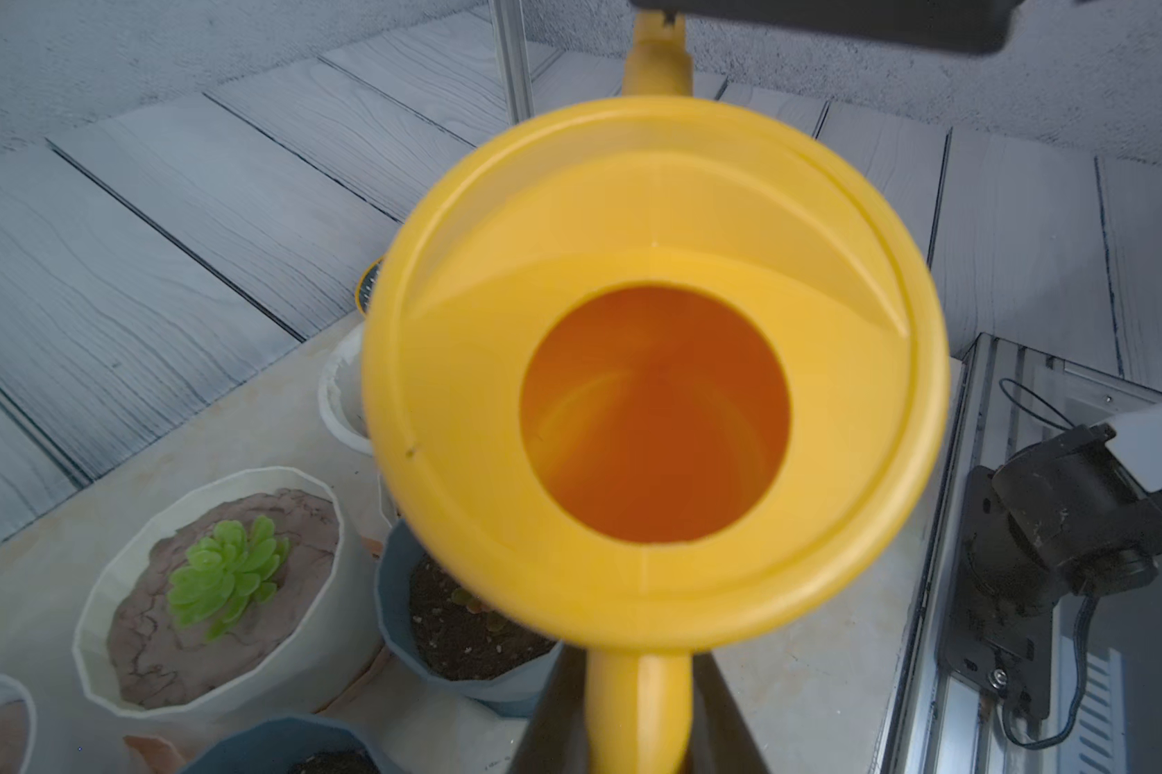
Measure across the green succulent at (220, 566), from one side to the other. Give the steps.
Physical size ≈ 4.8 cm
Opposite edges: (199, 540), (250, 603)
Size in pixels = sqrt((250 - 199)^2 + (603 - 540)^2) = 81 px
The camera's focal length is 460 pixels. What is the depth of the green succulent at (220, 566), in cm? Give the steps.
Distance from the camera = focal length * physical size / size in pixels = 460 * 4.8 / 81 = 27.3 cm
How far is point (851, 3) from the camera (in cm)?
9.2
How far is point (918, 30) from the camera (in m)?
0.089
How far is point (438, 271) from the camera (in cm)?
7.0
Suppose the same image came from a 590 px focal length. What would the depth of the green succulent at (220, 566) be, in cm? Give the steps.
Distance from the camera = focal length * physical size / size in pixels = 590 * 4.8 / 81 = 35.0 cm
